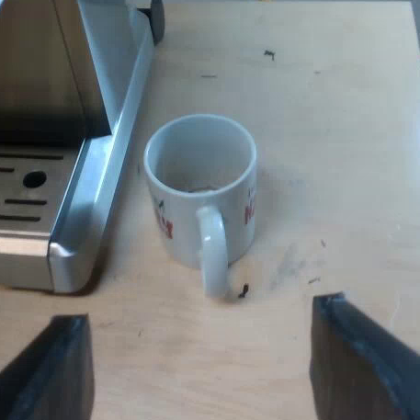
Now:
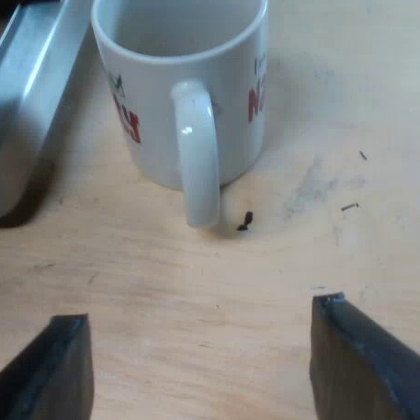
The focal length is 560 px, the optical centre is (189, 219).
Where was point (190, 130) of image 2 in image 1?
[209, 237]
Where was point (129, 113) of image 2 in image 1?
[166, 221]
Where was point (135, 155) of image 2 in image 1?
[166, 244]
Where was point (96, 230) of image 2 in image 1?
[140, 297]
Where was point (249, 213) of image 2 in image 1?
[246, 285]
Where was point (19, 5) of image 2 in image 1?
[85, 140]
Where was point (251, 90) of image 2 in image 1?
[246, 206]
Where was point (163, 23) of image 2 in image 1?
[186, 157]
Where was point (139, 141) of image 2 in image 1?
[171, 238]
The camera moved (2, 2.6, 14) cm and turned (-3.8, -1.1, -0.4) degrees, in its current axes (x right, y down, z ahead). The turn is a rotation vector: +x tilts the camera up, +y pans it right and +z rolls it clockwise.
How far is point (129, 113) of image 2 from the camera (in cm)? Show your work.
In image 1: (166, 221)
Lens distortion: small
Without the rotation = (166, 221) rotated by (3.8, 1.1, 0.4) degrees = (177, 184)
Shift in y = 184 - 113 = 71 px
Pixels from centre = 184 - 219 = -35 px
Depth = (focal length * move down - pixels from centre * move ahead) / shift = (560 * 2.6 - (-35) * 14) / 71 = (1456 - (-490)) / 71 = 1946 / 71 = 27.4 cm
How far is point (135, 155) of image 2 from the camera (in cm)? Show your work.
In image 1: (166, 244)
Lens distortion: small
Without the rotation = (166, 244) rotated by (3.8, 1.1, 0.4) degrees = (177, 207)
Shift in y = 207 - 155 = 52 px
Pixels from centre = 207 - 219 = -12 px
Depth = (focal length * move down - pixels from centre * move ahead) / shift = (560 * 2.6 - (-12) * 14) / 52 = (1456 - (-168)) / 52 = 1624 / 52 = 31.2 cm
